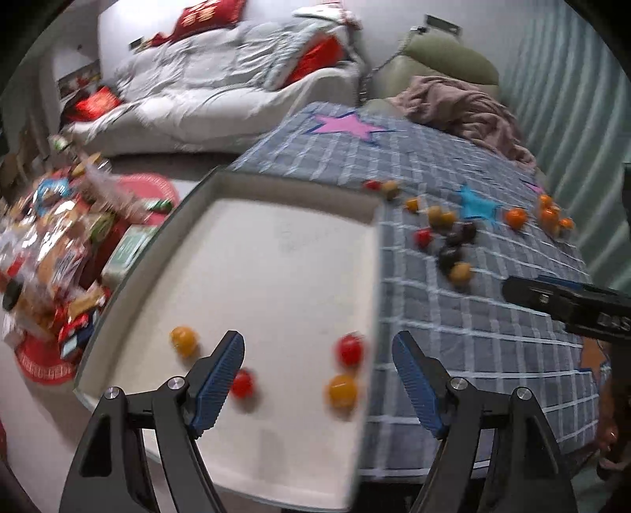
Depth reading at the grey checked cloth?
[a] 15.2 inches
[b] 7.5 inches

b

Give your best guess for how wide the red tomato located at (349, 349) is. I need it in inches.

0.8 inches.

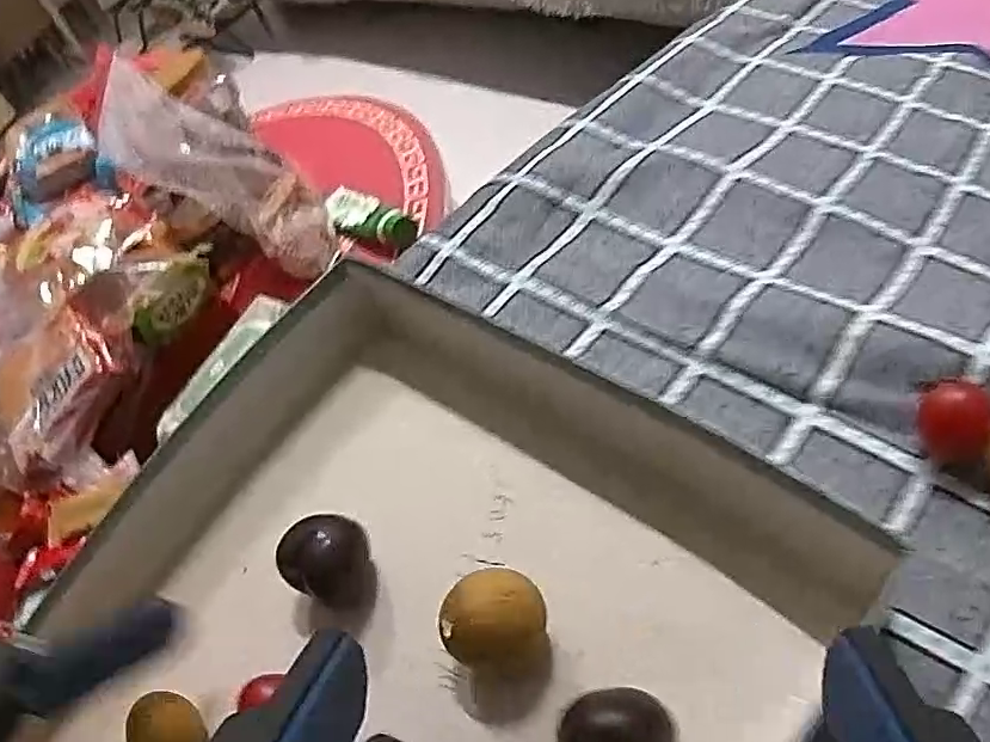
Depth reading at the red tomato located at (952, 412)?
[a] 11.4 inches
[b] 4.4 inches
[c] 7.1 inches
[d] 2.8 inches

c

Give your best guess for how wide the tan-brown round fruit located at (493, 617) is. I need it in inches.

1.0 inches.

